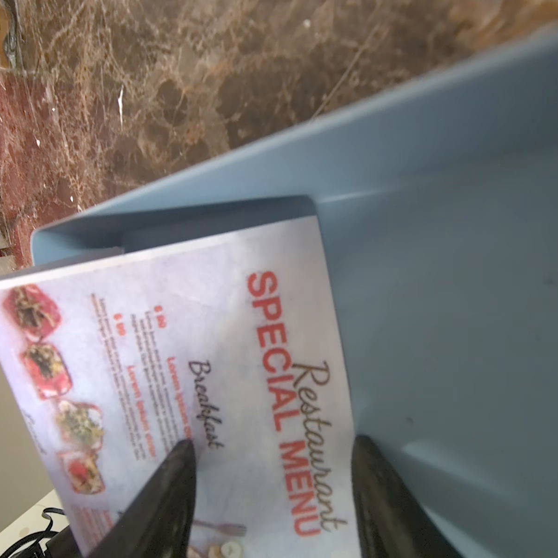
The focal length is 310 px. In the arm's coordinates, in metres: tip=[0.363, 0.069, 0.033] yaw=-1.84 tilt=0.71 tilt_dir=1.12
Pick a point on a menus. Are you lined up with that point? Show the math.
Menus: at (155, 347)
Going straight down, the gripper lands at: (274, 455)
Gap right in the picture ≈ -0.031 m
Gap up in the picture ≈ 0.031 m
Picture right, in the arm's axes = (cos(yaw), sin(yaw)) = (cos(-1.84), sin(-1.84)) = (-0.266, -0.964)
Picture up, in the arm's axes = (-sin(yaw), cos(yaw)) = (0.964, -0.266)
Move = gap right · picture right + gap up · picture up = -0.031 · (-0.266, -0.964) + 0.031 · (0.964, -0.266) = (0.038, 0.022) m
New position = tip + move = (0.363, 0.069) + (0.038, 0.022) = (0.401, 0.091) m
Distance to move = √(0.038² + 0.022²) = 0.044 m
Lined up (within 0.02 m)? 0.044 ≥ 0.02, so no
